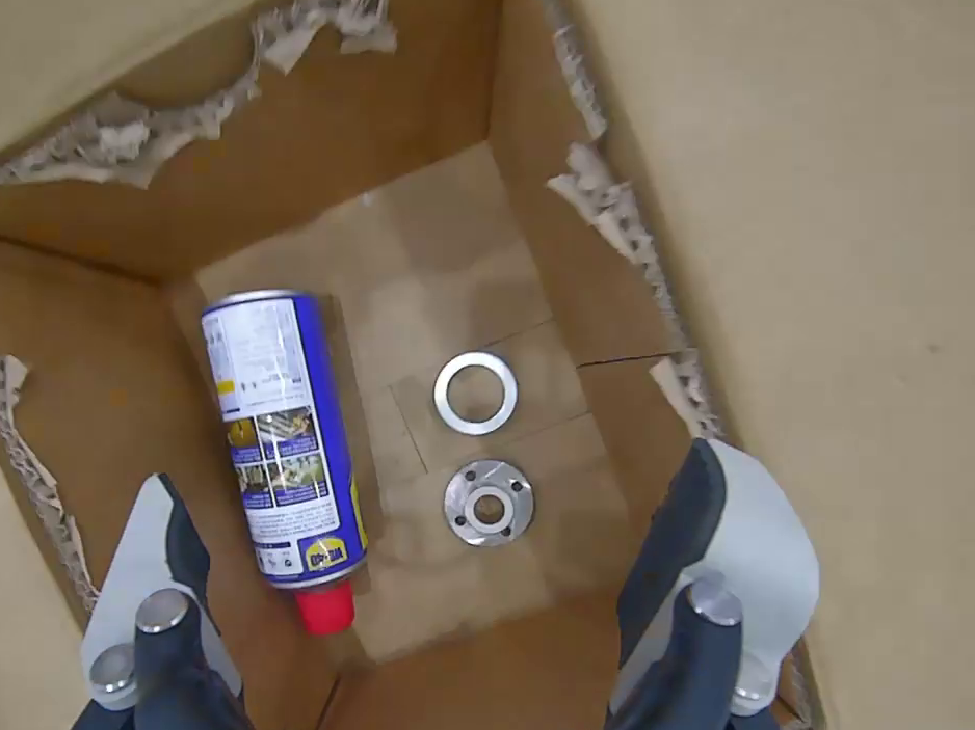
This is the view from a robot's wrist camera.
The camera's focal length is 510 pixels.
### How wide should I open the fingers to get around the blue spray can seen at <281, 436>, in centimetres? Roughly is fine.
6

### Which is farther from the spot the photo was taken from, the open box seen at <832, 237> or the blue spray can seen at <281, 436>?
blue spray can

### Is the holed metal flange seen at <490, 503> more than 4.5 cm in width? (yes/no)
Yes.

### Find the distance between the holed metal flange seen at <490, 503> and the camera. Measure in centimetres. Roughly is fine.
32

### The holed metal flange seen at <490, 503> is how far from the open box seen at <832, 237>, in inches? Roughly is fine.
9

